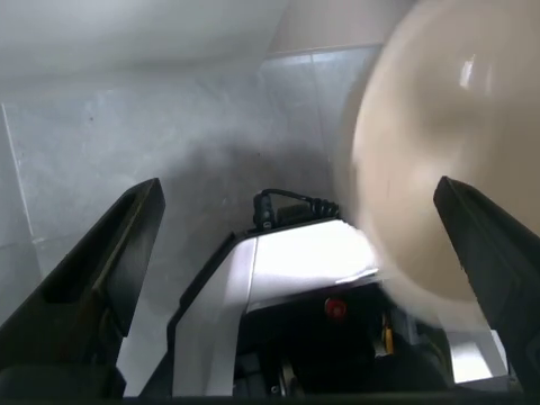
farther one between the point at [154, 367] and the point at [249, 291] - the point at [154, 367]
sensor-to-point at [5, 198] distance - 57.7 centimeters
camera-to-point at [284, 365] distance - 51.9 centimeters
